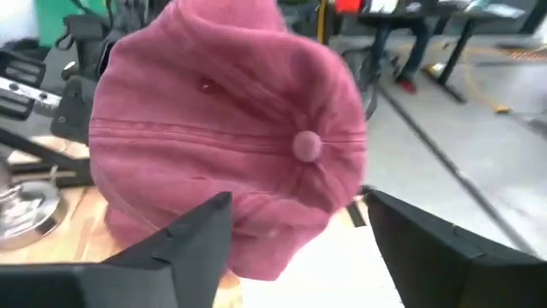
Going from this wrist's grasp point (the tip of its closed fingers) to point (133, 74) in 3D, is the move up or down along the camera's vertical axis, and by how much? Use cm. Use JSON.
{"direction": "up", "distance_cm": 6.0}

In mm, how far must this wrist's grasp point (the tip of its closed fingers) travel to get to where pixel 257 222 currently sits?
29

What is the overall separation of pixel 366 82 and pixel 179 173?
7.939 feet

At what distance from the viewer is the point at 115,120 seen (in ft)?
0.46

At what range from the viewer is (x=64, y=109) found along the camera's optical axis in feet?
0.81

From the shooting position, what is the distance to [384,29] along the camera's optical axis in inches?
96.65

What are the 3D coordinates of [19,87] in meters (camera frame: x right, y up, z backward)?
(-0.239, 0.062, -0.253)

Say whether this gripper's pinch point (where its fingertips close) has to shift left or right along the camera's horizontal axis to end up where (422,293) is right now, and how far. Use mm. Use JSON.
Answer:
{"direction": "right", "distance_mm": 28}

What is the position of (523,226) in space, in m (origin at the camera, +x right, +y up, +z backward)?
(1.451, -0.423, -1.630)

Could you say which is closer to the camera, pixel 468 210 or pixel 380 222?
pixel 380 222

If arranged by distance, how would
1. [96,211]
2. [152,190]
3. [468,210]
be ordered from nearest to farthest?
[152,190], [96,211], [468,210]

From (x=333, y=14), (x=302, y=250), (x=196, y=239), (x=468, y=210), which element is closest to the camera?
(x=196, y=239)

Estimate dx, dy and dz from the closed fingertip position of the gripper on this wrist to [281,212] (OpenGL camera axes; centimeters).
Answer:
(-0.9, -0.8, -1.8)

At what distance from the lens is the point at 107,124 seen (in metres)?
0.14

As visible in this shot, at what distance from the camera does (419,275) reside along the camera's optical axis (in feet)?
0.25

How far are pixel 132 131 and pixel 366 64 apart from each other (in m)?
2.59

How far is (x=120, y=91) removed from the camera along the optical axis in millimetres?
142

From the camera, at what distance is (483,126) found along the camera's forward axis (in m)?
2.43

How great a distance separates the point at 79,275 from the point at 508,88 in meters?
3.93

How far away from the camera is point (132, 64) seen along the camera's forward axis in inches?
5.55

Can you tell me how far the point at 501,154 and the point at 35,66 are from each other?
2.72 metres

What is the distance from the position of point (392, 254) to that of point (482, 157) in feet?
8.24

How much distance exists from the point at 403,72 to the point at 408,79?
0.10m

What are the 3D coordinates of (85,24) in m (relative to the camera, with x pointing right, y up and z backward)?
(-0.227, 0.152, -0.321)

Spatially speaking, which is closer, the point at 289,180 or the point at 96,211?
the point at 289,180

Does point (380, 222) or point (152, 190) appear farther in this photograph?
point (152, 190)

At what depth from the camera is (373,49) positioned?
259.1 centimetres
